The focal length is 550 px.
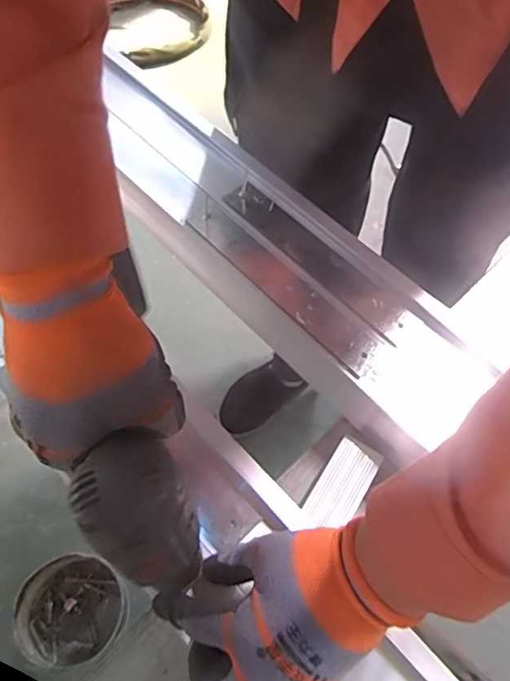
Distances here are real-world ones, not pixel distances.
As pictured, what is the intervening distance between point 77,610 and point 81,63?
897mm

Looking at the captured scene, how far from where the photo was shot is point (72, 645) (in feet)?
2.901

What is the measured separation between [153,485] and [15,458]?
913 millimetres

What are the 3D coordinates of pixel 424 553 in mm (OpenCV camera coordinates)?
(86, 108, 280)

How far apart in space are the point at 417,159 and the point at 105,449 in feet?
1.985

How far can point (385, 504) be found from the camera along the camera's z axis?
0.312 metres

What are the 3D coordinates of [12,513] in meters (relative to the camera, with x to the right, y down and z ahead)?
(-0.441, 0.314, 1.001)

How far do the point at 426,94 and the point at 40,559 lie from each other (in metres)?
0.940

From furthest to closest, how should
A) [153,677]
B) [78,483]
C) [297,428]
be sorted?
[297,428], [153,677], [78,483]

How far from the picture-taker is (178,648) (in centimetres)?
44.3

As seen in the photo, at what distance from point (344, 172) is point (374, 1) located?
286 millimetres

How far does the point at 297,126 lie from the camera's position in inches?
25.94

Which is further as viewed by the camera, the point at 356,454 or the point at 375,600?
the point at 356,454

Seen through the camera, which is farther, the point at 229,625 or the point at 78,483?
the point at 229,625

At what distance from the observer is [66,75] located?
0.758ft

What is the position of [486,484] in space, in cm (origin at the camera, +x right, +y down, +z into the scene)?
(9.7, 6.0, 23.1)

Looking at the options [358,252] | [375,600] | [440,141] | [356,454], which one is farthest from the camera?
[440,141]

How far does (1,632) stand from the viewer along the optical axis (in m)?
0.894

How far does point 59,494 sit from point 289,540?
2.551 ft

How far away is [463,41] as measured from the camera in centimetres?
43.2

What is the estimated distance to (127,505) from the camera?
0.254m

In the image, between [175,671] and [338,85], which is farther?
[338,85]

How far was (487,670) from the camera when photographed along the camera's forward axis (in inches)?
35.90
